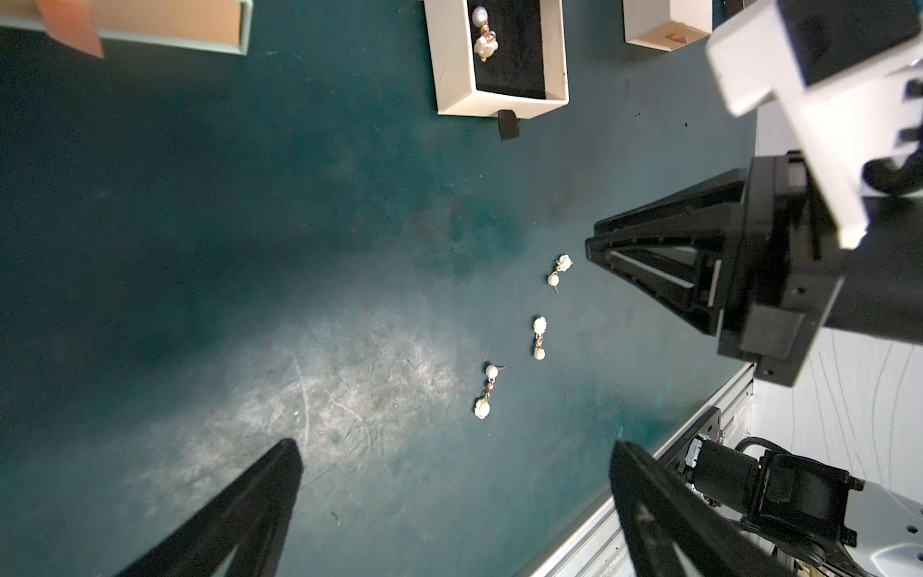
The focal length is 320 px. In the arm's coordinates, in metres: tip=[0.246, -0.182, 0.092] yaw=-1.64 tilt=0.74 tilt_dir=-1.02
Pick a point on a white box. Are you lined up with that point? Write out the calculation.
White box: at (459, 99)
Spot straight below the gripper: (360, 379)
Gap right in the picture ≈ 0.044 m
Gap up in the picture ≈ 0.130 m
Picture right, in the arm's axes = (cos(yaw), sin(yaw)) = (cos(-1.64), sin(-1.64)) = (-0.069, -0.998)
Picture up, in the arm's axes = (-sin(yaw), cos(yaw)) = (0.998, -0.069)
Move = gap right · picture right + gap up · picture up = 0.044 · (-0.069, -0.998) + 0.130 · (0.998, -0.069) = (0.127, -0.053) m
Goal = tip + move = (0.246, -0.182) + (0.127, -0.053) = (0.373, -0.235) m
Length of the move = √(0.127² + (-0.053)²) = 0.138 m
Lined up (within 0.02 m)? 0.138 ≥ 0.02, so no
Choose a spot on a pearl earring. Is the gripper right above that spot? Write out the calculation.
Pearl earring: at (540, 325)
Spot straight below the gripper: (360, 379)
Gap right in the picture ≈ 0.133 m
Gap up in the picture ≈ 0.011 m
Picture right, in the arm's axes = (cos(yaw), sin(yaw)) = (cos(-1.64), sin(-1.64)) = (-0.069, -0.998)
Picture up, in the arm's axes = (-sin(yaw), cos(yaw)) = (0.998, -0.069)
Move = gap right · picture right + gap up · picture up = 0.133 · (-0.069, -0.998) + 0.011 · (0.998, -0.069) = (0.002, -0.133) m
Goal = tip + move = (0.246, -0.182) + (0.002, -0.133) = (0.248, -0.315) m
Length of the move = √(0.002² + (-0.133)²) = 0.133 m
Lined up (within 0.02 m)? 0.133 ≥ 0.02, so no
